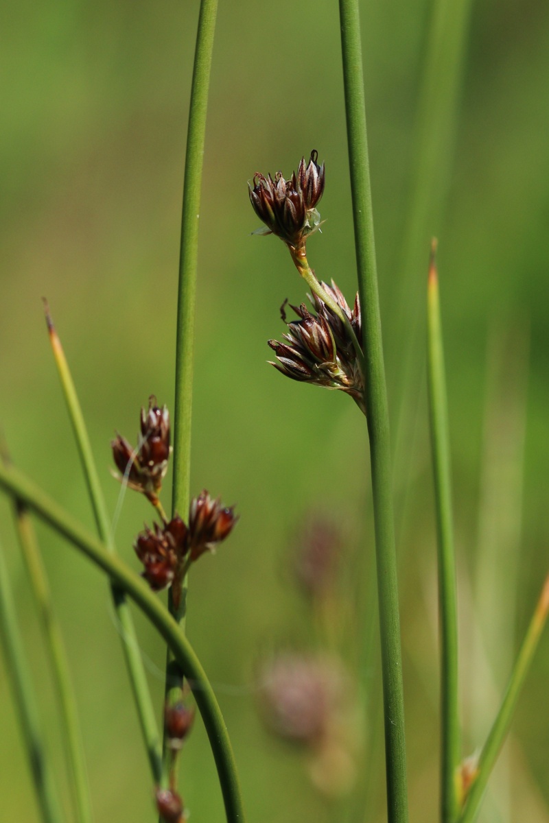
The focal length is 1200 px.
The slender stem located at (108, 540) sits 114 millimetres from the camera.
